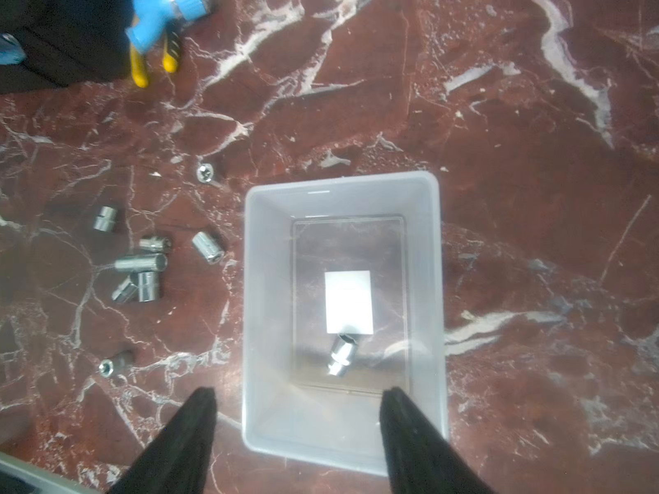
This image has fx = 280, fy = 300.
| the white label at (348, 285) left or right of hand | right |
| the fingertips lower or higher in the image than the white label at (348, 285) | lower |
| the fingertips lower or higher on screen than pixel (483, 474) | higher |
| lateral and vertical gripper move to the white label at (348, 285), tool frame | 40mm right / 39mm down |
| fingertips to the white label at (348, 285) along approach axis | 122mm |
